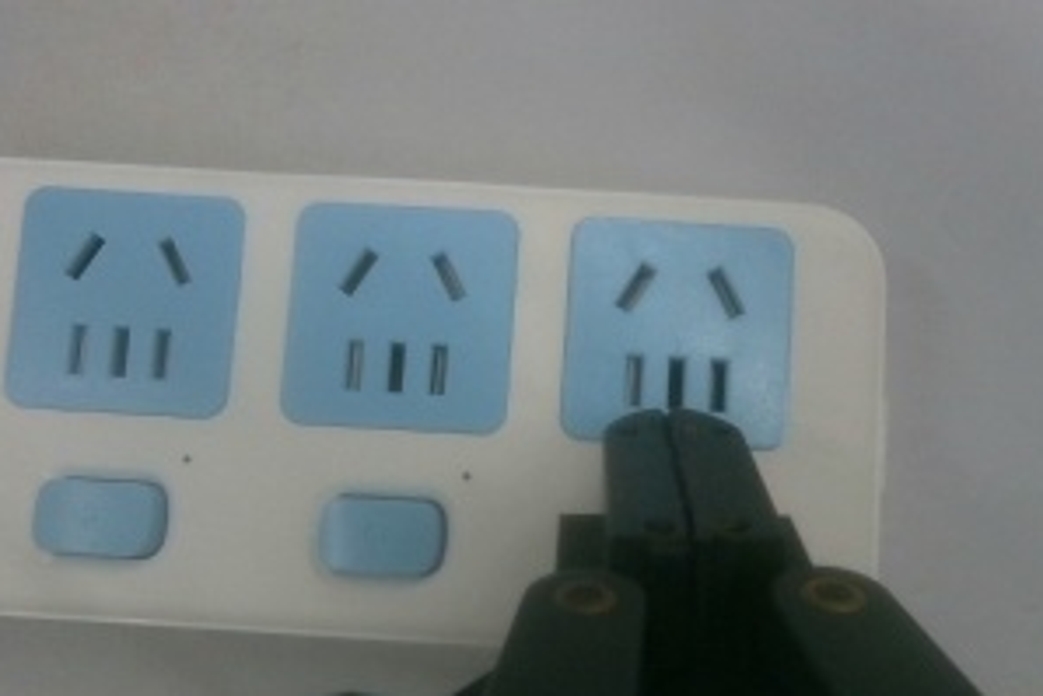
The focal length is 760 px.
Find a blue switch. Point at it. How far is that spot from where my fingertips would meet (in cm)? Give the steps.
Where the fingertips would meet: pixel (657, 463), depth ≈ 11.2 cm
Blue switch: pixel (103, 519), depth ≈ 11.1 cm
Ahead = object depth - fingertip depth = 11.1 - 11.2 = -0.1 cm
Right of the fingertips ≈ -8.2 cm
Down from the fingertips ≈ 0.8 cm
Straight-line distance = sqrt(ahead^2 + right^2 + down^2) = sqrt((-0.1)^2 + (-8.2)^2 + 0.8^2) = 8.2 cm
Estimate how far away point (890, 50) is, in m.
0.152
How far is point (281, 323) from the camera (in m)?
0.115
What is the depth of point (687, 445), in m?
0.087
